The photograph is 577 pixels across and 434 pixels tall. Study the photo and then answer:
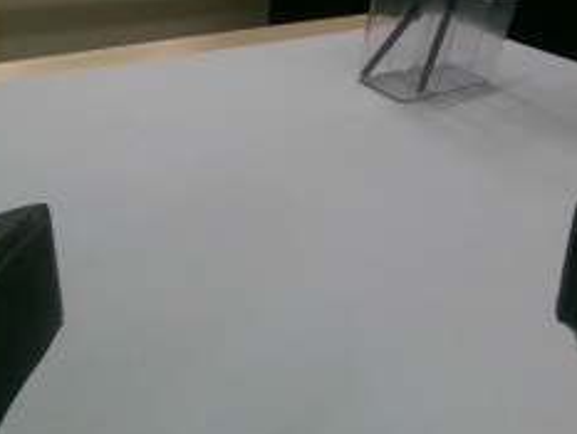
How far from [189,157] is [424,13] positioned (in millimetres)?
220

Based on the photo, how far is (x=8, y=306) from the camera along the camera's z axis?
75 millimetres

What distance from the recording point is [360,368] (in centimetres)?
21.7

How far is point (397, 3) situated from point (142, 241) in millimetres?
290

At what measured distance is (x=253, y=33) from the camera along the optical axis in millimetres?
631

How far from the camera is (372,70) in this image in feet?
1.52

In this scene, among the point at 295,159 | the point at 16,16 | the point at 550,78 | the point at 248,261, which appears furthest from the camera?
the point at 16,16

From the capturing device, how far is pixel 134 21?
5.191 feet

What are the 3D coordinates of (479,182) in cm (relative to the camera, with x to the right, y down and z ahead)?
(12.2, -2.3, 35.3)

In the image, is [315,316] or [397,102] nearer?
[315,316]

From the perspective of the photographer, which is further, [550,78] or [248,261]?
[550,78]

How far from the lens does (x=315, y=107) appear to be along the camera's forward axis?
0.42 m

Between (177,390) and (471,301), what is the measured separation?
142 millimetres

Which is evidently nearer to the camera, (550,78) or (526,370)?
(526,370)

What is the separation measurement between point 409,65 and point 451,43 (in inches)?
1.68

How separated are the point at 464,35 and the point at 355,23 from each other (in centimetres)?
26.7

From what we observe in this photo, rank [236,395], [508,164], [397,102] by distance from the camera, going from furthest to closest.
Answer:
1. [397,102]
2. [508,164]
3. [236,395]

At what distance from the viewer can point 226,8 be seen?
69.71 inches

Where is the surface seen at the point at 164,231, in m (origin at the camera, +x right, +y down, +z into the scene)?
(-0.063, 0.007, 0.271)

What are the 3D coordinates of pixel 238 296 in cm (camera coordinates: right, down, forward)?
(-2.2, 3.5, 24.1)

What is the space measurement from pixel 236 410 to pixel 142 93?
0.29 meters

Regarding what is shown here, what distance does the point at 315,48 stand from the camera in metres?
0.54

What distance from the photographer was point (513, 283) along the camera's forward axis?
0.27 m
